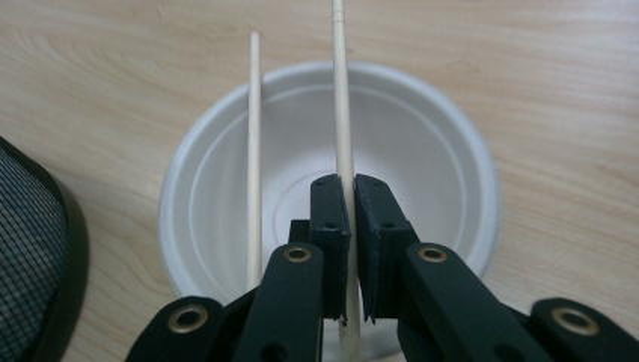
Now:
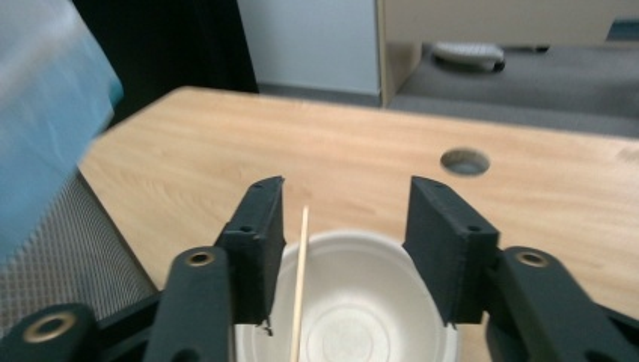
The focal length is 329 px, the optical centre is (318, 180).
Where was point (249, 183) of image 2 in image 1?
[175, 25]
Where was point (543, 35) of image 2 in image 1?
out of view
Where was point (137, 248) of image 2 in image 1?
[19, 123]
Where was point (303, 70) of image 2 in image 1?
out of view
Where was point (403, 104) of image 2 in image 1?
out of view
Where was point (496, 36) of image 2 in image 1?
out of view
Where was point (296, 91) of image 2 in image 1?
out of view
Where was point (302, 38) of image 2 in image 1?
out of view
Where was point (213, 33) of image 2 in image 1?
out of view
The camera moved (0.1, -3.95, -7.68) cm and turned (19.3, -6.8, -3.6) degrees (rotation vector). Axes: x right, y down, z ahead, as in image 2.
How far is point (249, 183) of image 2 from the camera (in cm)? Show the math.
Match in image 1: (175, 25)
Lens distortion: small
With the camera's turn undone = (175, 25) rotated by (-19.3, 6.8, 3.6) degrees = (236, 143)
Shift in y = 143 - 183 = -40 px
Pixels from centre = 143 - 180 = -37 px
Depth = (focal length * move down - pixels from centre * move ahead) / shift = (329 * (-3.95) - (-37) * (-7.68)) / (-40) = (-1299.55 - 284.16) / (-40) = -1583.71 / (-40) = 39.6 cm
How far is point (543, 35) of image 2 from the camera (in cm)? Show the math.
Match in image 1: out of view, so can't triangulate
Depth ≈ 116.0 cm
